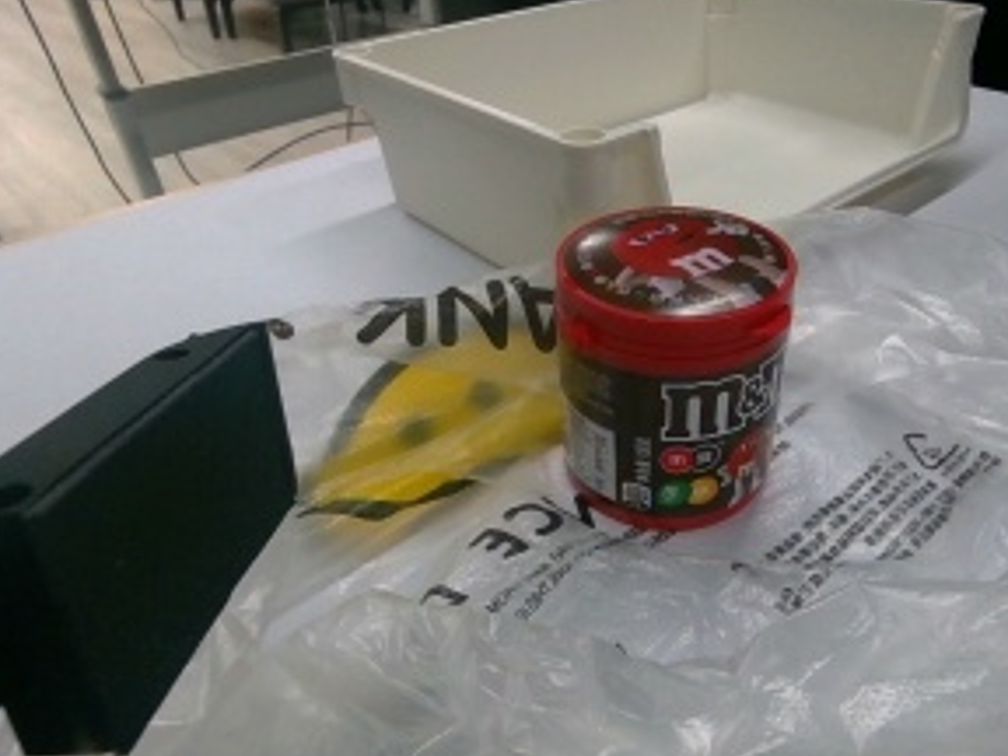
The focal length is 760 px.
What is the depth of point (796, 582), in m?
0.192
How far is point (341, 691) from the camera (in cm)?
14.2
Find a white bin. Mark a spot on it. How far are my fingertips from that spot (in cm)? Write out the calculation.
Where the fingertips would meet: pixel (674, 411), depth ≈ 11.2 cm
White bin: pixel (687, 92), depth ≈ 52.9 cm
Forward = object depth - fingertip depth = 52.9 - 11.2 = 41.7 cm
Right of the fingertips ≈ 4.9 cm
Down from the fingertips ≈ -19.8 cm
Distance = √(forward² + right² + down²) = √(41.7² + 4.9² + (-19.8)²) = 46.4 cm
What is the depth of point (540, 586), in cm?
19.1
